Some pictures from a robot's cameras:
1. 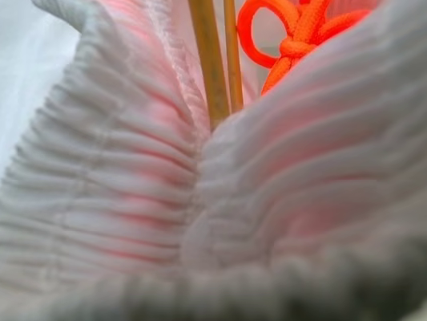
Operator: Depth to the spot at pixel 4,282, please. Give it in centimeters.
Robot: 6.2
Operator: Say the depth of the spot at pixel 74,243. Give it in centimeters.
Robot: 6.6
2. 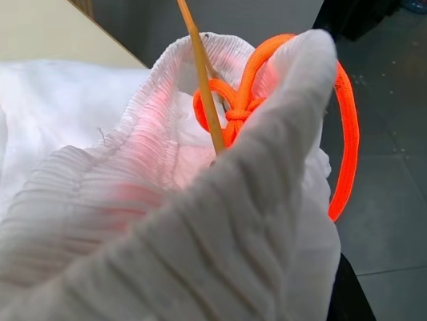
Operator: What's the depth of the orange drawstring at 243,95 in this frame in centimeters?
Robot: 9.8
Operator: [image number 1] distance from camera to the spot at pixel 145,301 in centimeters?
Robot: 5.1
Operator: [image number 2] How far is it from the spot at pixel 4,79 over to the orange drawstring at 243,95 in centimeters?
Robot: 22.6
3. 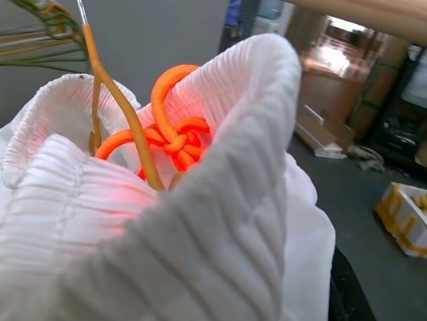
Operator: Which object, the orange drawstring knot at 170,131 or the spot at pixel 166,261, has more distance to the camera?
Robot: orange drawstring knot at 170,131
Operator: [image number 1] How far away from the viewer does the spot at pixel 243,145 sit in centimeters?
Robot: 6.9
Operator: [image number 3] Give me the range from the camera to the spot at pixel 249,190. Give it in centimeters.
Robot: 6.5
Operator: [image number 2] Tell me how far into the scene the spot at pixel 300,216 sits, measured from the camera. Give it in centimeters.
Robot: 6.9
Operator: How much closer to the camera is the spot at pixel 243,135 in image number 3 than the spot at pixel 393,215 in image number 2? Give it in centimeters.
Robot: 106.5
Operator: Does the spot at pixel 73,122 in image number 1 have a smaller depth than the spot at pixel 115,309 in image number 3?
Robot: No
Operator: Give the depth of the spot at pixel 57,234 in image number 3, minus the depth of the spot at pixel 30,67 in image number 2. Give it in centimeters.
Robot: -18.9
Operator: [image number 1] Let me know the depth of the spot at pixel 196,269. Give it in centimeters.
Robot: 6.7
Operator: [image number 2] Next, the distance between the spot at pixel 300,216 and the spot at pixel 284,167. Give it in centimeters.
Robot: 1.3
